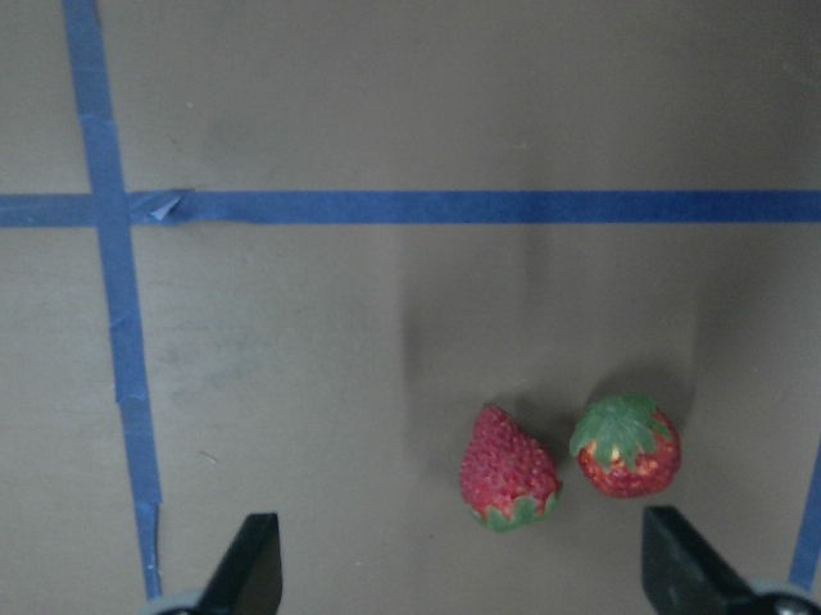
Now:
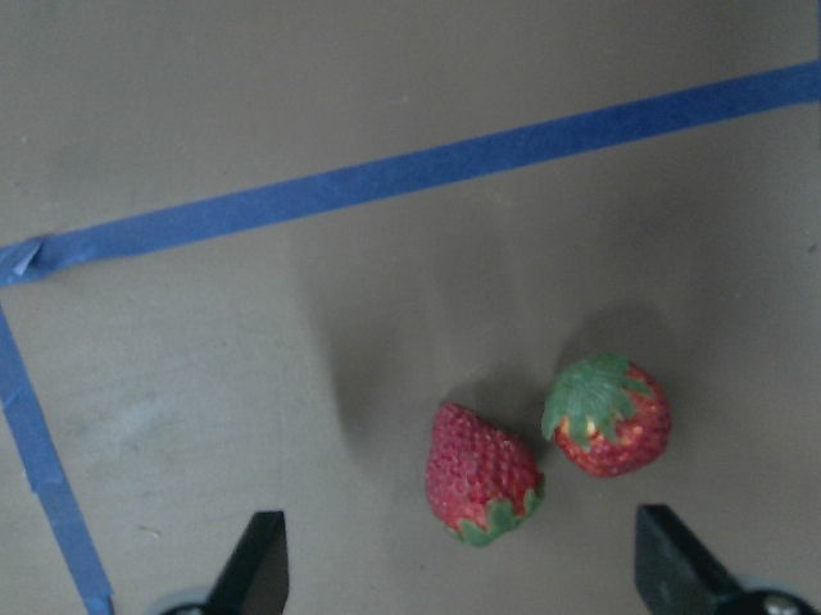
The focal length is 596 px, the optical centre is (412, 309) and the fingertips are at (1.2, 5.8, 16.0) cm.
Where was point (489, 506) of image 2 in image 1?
[516, 501]
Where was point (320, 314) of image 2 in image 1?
[403, 308]
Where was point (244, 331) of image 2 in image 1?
[335, 307]
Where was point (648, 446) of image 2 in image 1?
[658, 479]
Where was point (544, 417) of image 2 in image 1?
[574, 436]
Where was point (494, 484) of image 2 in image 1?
[525, 484]
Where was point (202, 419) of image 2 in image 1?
[279, 372]
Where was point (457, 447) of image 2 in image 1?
[497, 446]
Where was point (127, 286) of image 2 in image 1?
[245, 248]
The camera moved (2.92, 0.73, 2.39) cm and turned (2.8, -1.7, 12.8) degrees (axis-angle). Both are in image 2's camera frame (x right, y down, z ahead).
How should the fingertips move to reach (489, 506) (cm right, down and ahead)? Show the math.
In image 1: (516, 501)
Lens distortion: small
With the camera's turn undone = (516, 501) rotated by (-2.8, 1.7, -12.8) degrees = (580, 504)
Disparity in x = 580 - 489 = 91 px
Pixels from centre = 580 - 412 = 168 px
Depth = (focal length · move right - pixels from centre · move ahead) / disparity = (596 · 2.92 - 168 · 2.39) / 91 = (1740.32 - 401.52) / 91 = 1338.8 / 91 = 14.7 cm
Right of the camera = (x - centre x) · depth / focal length = (489 - 412) · 14.7 / 596 = 1.9 cm
Down from the camera = (y - centre y) · depth / focal length = (506 - 309) · 14.7 / 596 = 4.9 cm
Offset = (right, down, depth) - fingertips = (1.9, 4.9, 14.7) - (1.2, 5.8, 16.0) = (0.7, -0.9, -1.3) cm
Is that point where the fingertips would close? maybe
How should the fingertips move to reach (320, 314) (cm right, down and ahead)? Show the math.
In image 1: (403, 308)
Lens distortion: small
With the camera's turn undone = (403, 308) rotated by (-2.8, 1.7, -12.8) degrees = (424, 337)
Disparity in x = 424 - 320 = 104 px
Pixels from centre = 424 - 412 = 12 px
Depth = (focal length · move right - pixels from centre · move ahead) / disparity = (596 · 2.92 - 12 · 2.39) / 104 = (1740.32 - 28.68) / 104 = 1711.64 / 104 = 16.5 cm
Right of the camera = (x - centre x) · depth / focal length = (320 - 412) · 16.5 / 596 = -2.5 cm
Down from the camera = (y - centre y) · depth / focal length = (314 - 309) · 16.5 / 596 = 0.1 cm
Offset = (right, down, depth) - fingertips = (-2.5, 0.1, 16.5) - (1.2, 5.8, 16.0) = (-3.7, -5.7, 0.5) cm
Is that point where the fingertips would close? no
